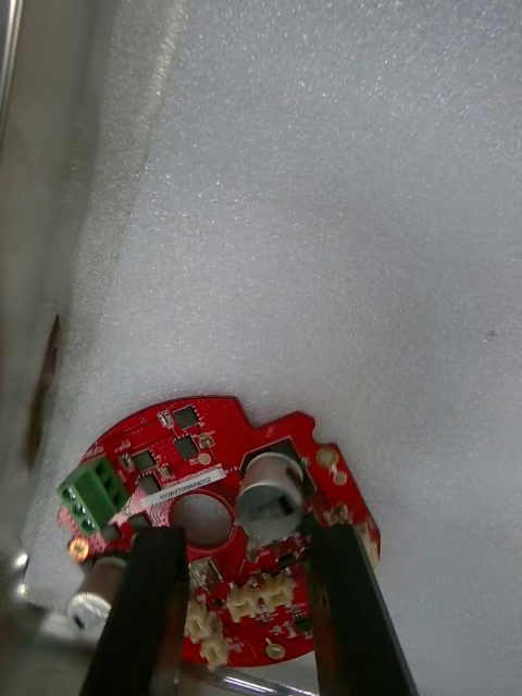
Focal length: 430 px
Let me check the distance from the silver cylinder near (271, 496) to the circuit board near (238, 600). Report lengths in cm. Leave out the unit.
4

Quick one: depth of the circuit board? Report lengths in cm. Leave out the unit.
12

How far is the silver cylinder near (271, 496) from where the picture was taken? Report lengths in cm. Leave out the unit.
10

